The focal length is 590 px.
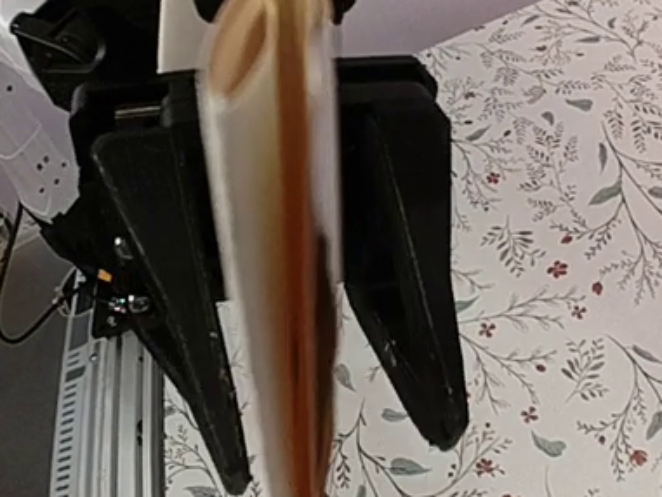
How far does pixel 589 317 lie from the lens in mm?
435

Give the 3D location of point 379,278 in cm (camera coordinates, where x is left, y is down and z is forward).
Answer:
(-1.3, 0.8, 15.7)

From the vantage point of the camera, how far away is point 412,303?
123mm

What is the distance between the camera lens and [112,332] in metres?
0.626

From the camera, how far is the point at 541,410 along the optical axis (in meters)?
0.406

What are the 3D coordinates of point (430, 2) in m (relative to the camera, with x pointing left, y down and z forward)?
(-0.140, -0.334, 0.759)

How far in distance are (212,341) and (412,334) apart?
4.1cm

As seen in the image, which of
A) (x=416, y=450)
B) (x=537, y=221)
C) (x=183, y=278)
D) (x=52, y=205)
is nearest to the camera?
(x=183, y=278)

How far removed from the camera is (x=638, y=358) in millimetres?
397

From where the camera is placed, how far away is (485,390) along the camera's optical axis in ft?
1.424

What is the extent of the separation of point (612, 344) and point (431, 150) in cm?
34.8

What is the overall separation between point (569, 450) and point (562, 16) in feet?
1.771

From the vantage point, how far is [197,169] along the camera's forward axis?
0.131m

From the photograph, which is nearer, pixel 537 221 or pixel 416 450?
pixel 416 450

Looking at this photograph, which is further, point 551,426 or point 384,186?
point 551,426

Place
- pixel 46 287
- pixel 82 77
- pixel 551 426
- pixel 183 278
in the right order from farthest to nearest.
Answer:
pixel 46 287
pixel 551 426
pixel 82 77
pixel 183 278

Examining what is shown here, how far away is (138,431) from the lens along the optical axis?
0.531 meters

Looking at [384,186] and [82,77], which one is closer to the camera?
[384,186]

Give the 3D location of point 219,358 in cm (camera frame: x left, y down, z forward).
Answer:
(2.2, 2.2, 11.7)

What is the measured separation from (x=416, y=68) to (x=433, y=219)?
0.052 m

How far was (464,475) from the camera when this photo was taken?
1.307 ft

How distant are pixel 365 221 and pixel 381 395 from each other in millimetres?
338

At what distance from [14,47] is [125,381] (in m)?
0.398
